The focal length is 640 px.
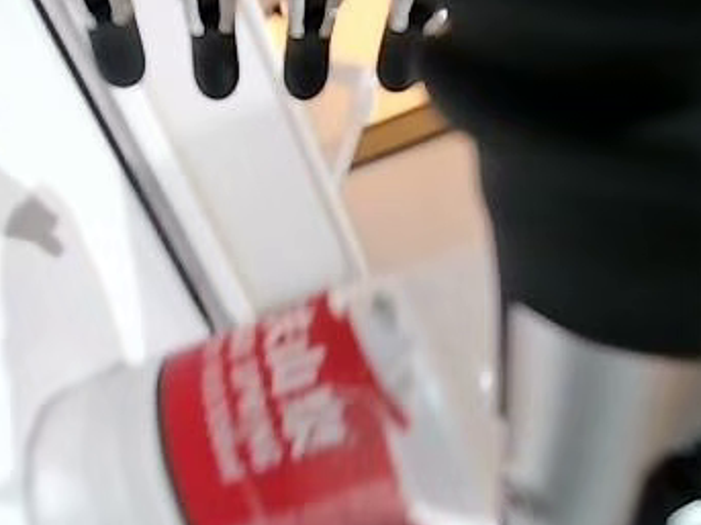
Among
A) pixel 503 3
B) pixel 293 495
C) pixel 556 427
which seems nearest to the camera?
pixel 503 3

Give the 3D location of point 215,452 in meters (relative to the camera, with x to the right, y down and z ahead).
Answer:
(-0.028, 0.039, 0.127)

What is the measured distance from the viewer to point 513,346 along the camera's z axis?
0.077m

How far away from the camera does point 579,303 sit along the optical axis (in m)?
0.066

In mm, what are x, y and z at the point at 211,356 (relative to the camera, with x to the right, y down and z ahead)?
(-32, 21, 142)

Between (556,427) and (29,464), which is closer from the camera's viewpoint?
(556,427)

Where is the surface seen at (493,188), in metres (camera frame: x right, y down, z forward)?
(0.014, -0.007, 0.066)

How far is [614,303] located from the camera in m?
0.065

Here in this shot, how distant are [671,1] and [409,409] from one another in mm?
92

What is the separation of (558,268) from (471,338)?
0.229ft

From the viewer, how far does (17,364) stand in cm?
14.9

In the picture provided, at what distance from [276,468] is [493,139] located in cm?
8.7

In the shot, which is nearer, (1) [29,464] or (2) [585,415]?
(2) [585,415]

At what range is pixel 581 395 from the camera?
0.073 m

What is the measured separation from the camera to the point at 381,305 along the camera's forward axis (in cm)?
13.8

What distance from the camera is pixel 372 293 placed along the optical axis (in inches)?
5.59

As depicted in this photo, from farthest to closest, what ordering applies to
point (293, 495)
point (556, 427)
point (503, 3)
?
1. point (293, 495)
2. point (556, 427)
3. point (503, 3)

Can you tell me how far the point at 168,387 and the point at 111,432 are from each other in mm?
15

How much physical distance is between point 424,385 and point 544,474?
0.047m

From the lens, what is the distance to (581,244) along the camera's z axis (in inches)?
2.45

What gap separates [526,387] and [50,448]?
0.348 feet

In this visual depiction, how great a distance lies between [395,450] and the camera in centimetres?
12.5

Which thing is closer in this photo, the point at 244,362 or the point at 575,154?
the point at 575,154
